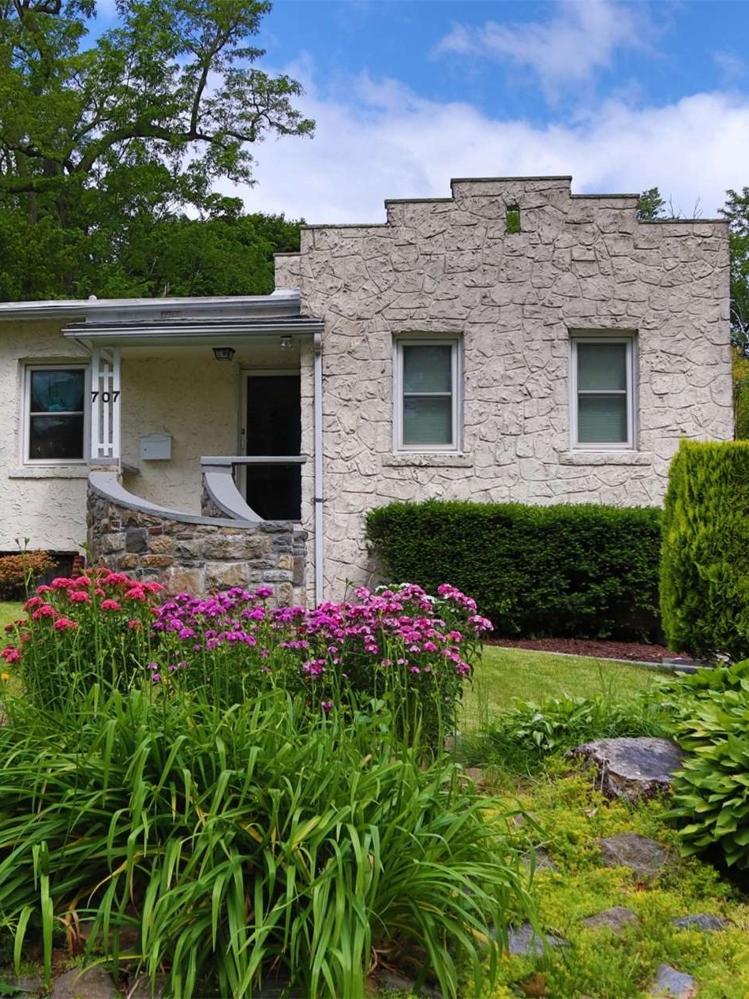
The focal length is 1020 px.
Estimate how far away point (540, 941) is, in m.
3.270
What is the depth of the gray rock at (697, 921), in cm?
345.5
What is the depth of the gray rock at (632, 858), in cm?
390.4
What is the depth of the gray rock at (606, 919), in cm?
344.1
